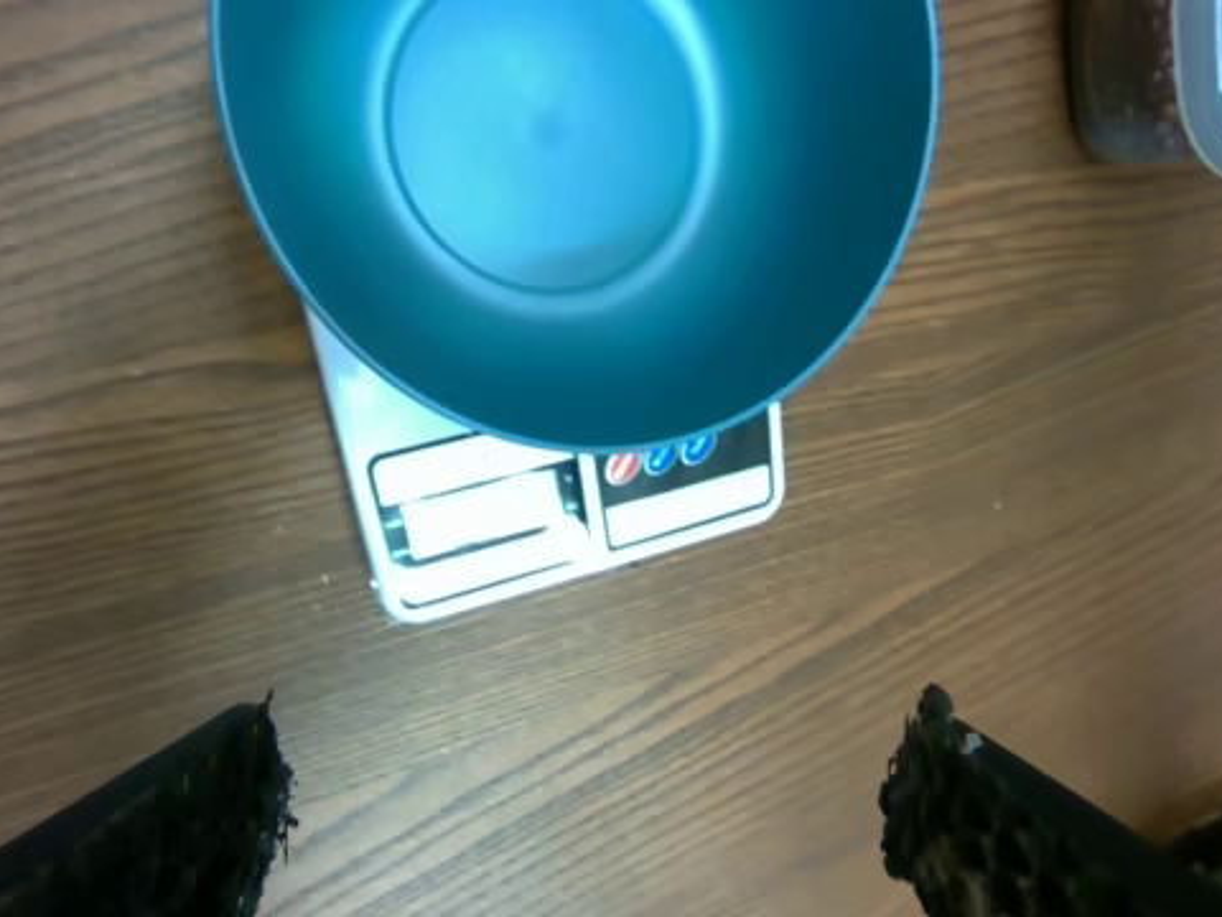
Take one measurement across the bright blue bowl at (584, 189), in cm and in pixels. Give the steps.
True size ≈ 15.3 cm
Edge pixels: (263, 225), (910, 225)
Apparent size = 910 - 263 = 647 px
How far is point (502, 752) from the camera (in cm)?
31.3
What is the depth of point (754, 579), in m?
0.336
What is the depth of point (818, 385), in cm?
32.9
